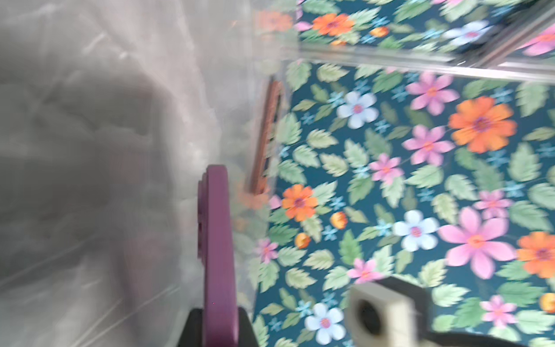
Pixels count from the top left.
Guess how far the surface at (379, 123) is from the lens.
Answer: ~0.781 m
Give me the range from the camera to the surface at (117, 297).
Answer: ~0.115 m
What depth would a depth sensor at the camera report for the surface at (346, 127)?
Answer: ~0.787 m
